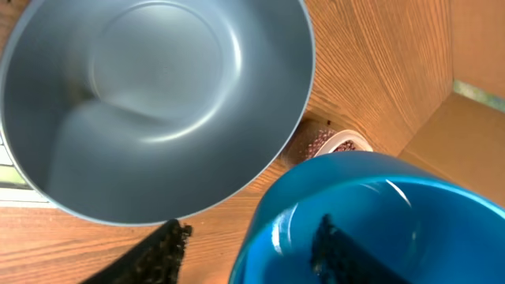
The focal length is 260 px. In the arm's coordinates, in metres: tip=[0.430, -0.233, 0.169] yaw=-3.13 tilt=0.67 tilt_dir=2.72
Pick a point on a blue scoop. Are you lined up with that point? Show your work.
Blue scoop: at (443, 249)
Going straight down, the gripper lands at: (140, 86)
Error right in the picture ≈ 0.055 m
Error up in the picture ≈ -0.003 m
Picture right, in the arm's axes = (cos(yaw), sin(yaw)) = (cos(-3.13), sin(-3.13)) = (-1.000, -0.012)
Picture up, in the arm's axes = (-sin(yaw), cos(yaw)) = (0.012, -1.000)
Move = error right · picture right + error up · picture up = 0.055 · (-1.000, -0.012) + (-0.003) · (0.012, -1.000) = (-0.055, 0.002) m
Target = tip + move = (0.430, -0.233) + (-0.055, 0.002) = (0.375, -0.231) m
Distance to move = √((-0.055)² + 0.002²) = 0.055 m
Lined up (within 0.02 m)? 0.055 ≥ 0.02, so no
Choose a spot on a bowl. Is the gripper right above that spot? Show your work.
Bowl: at (155, 89)
Going straight down, the gripper lands at: (140, 86)
Error right in the picture ≈ 0.009 m
Error up in the picture ≈ -0.005 m
Picture right, in the arm's axes = (cos(yaw), sin(yaw)) = (cos(-3.13), sin(-3.13)) = (-1.000, -0.012)
Picture up, in the arm's axes = (-sin(yaw), cos(yaw)) = (0.012, -1.000)
Move = error right · picture right + error up · picture up = 0.009 · (-1.000, -0.012) + (-0.005) · (0.012, -1.000) = (-0.009, 0.005) m
Target = tip + move = (0.430, -0.233) + (-0.009, 0.005) = (0.421, -0.228) m
Distance to move = √((-0.009)² + 0.005²) = 0.010 m
Lined up (within 0.02 m)? 0.010 < 0.02, so yes
